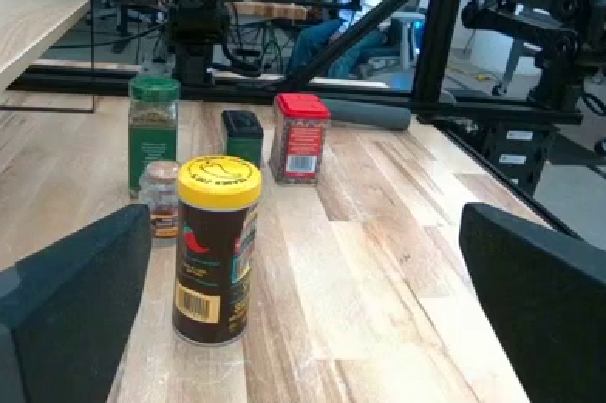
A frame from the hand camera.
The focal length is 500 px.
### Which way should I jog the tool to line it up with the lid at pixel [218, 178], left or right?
Left.

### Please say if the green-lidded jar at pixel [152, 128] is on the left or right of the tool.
Left.

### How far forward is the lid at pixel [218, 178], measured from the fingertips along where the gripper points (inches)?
Roughly 6.4in.

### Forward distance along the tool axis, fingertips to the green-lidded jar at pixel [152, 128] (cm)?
Roughly 32.4cm.

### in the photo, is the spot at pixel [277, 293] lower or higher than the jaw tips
Lower.

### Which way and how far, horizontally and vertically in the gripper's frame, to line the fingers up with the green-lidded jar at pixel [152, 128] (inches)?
Left 4.5in, then down 3.3in.

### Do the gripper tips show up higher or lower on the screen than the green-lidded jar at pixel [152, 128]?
Lower.

